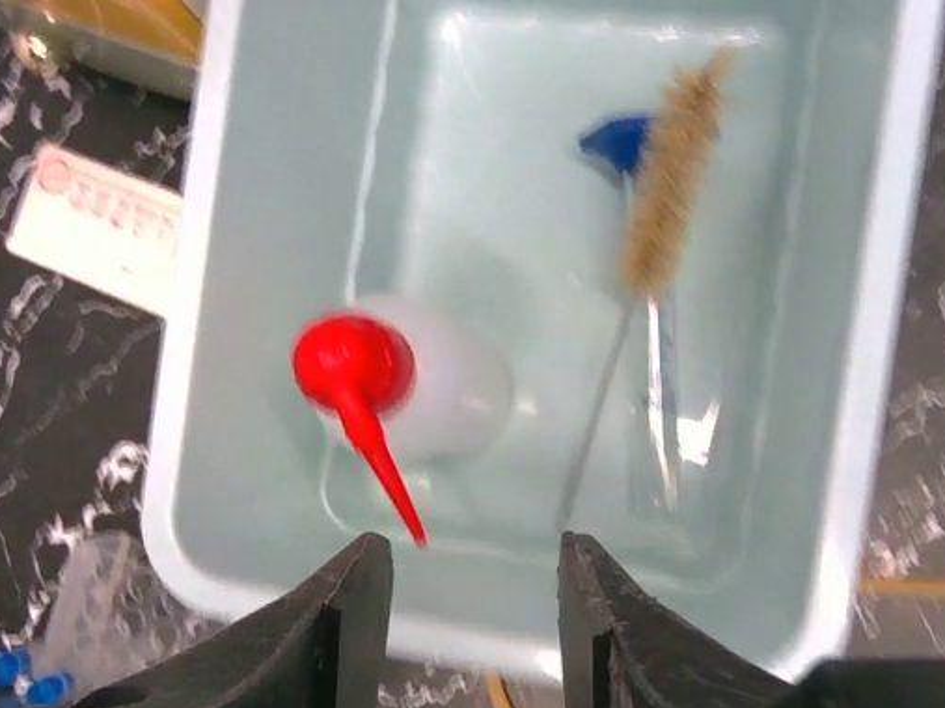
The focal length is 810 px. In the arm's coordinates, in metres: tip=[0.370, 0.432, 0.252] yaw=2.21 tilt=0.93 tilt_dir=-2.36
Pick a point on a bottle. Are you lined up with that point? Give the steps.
Bottle: pixel (403, 377)
Spot straight below the gripper: (586, 514)
Gap right in the picture ≈ -0.044 m
Gap up in the picture ≈ 0.046 m
Picture right, in the arm's axes = (cos(yaw), sin(yaw)) = (cos(2.21), sin(2.21)) = (-0.597, 0.803)
Picture up, in the arm's axes = (-sin(yaw), cos(yaw)) = (-0.803, -0.597)
Move = gap right * picture right + gap up * picture up = -0.044 * (-0.597, 0.803) + 0.046 * (-0.803, -0.597) = (-0.011, -0.063) m
Target = tip + move = (0.370, 0.432) + (-0.011, -0.063) = (0.359, 0.369) m
Length of the move = sqrt((-0.011)^2 + (-0.063)^2) = 0.064 m
Lined up (within 0.02 m)? 0.064 >= 0.02, so no
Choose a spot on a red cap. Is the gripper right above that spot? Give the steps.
Red cap: pixel (355, 371)
Spot straight below the gripper: (586, 514)
Gap right in the picture ≈ -0.054 m
Gap up in the picture ≈ 0.046 m
Picture right, in the arm's axes = (cos(yaw), sin(yaw)) = (cos(2.21), sin(2.21)) = (-0.597, 0.803)
Picture up, in the arm's axes = (-sin(yaw), cos(yaw)) = (-0.803, -0.597)
Move = gap right * picture right + gap up * picture up = -0.054 * (-0.597, 0.803) + 0.046 * (-0.803, -0.597) = (-0.005, -0.071) m
Target = tip + move = (0.370, 0.432) + (-0.005, -0.071) = (0.365, 0.361) m
Length of the move = sqrt((-0.005)^2 + (-0.071)^2) = 0.071 m
Lined up (within 0.02 m)? 0.071 >= 0.02, so no
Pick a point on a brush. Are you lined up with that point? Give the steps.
Brush: pixel (657, 148)
Spot straight below the gripper: (586, 514)
Gap right in the picture ≈ 0.036 m
Gap up in the picture ≈ 0.142 m
Picture right, in the arm's axes = (cos(yaw), sin(yaw)) = (cos(2.21), sin(2.21)) = (-0.597, 0.803)
Picture up, in the arm's axes = (-sin(yaw), cos(yaw)) = (-0.803, -0.597)
Move = gap right * picture right + gap up * picture up = 0.036 * (-0.597, 0.803) + 0.142 * (-0.803, -0.597) = (-0.136, -0.056) m
Target = tip + move = (0.370, 0.432) + (-0.136, -0.056) = (0.234, 0.376) m
Length of the move = sqrt((-0.136)^2 + (-0.056)^2) = 0.147 m
Lined up (within 0.02 m)? 0.147 >= 0.02, so no
